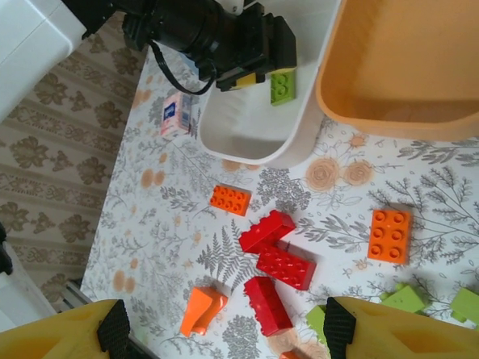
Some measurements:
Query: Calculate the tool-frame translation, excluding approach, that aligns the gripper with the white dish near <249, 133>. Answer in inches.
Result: Move the gripper 1.6 in right and 1.7 in down.
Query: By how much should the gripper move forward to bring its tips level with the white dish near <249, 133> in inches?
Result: 15.0 in more.
